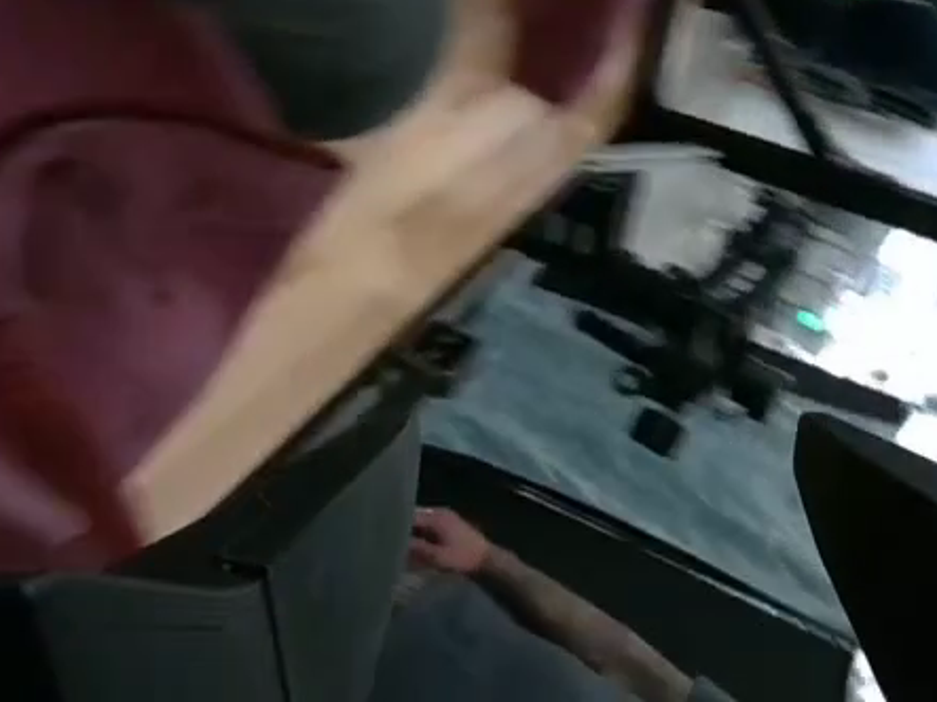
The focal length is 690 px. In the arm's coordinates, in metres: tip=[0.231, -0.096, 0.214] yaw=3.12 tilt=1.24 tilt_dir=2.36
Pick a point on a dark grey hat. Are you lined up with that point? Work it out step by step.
Dark grey hat: pixel (328, 5)
Going straight down, the gripper lands: left of the picture
Error right in the picture: about 0.130 m
Error up in the picture: about -0.055 m
Picture right, in the arm's axes = (cos(yaw), sin(yaw)) = (cos(3.12), sin(3.12)) = (-1.000, 0.022)
Picture up, in the arm's axes = (-sin(yaw), cos(yaw)) = (-0.022, -1.000)
Move = error right * picture right + error up * picture up = 0.130 * (-1.000, 0.022) + (-0.055) * (-0.022, -1.000) = (-0.129, 0.058) m
New position = tip + move = (0.231, -0.096) + (-0.129, 0.058) = (0.102, -0.038) m
Distance to move = sqrt((-0.129)^2 + 0.058^2) = 0.141 m
Lined up (within 0.02 m)? 0.141 >= 0.02, so no
